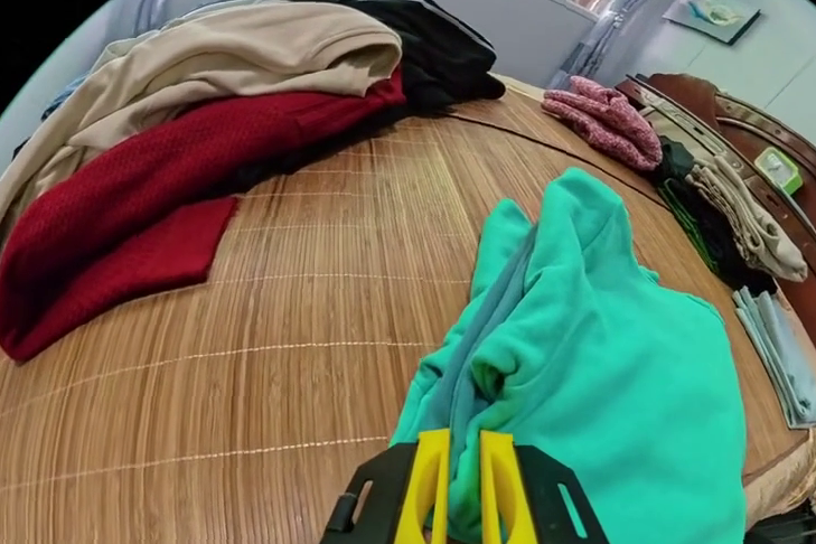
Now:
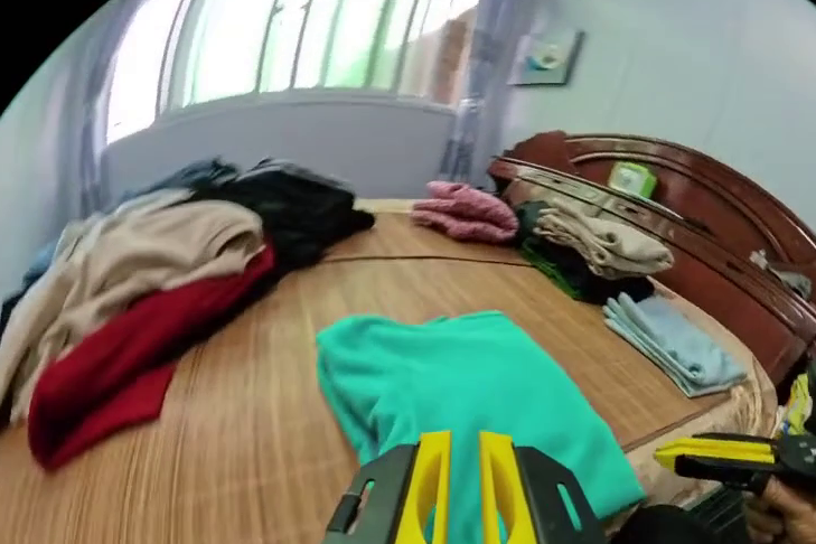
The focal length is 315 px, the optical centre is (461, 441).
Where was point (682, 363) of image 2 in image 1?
[796, 391]
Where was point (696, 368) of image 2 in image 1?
[806, 404]
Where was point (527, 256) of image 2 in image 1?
[667, 198]
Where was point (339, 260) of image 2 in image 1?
[470, 121]
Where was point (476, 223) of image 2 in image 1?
[621, 139]
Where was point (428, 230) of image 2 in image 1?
[560, 124]
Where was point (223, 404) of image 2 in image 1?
[323, 276]
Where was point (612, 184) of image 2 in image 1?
[758, 163]
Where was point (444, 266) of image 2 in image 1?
[593, 175]
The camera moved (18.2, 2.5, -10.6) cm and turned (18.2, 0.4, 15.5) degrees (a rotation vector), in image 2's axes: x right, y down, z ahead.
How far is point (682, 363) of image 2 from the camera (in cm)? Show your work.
Match in image 1: (796, 391)
Lens distortion: too large to triangulate
Depth by eye: about 58.1 cm
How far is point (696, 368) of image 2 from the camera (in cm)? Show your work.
Match in image 1: (806, 404)
Lens distortion: too large to triangulate
Depth by eye: about 56.1 cm
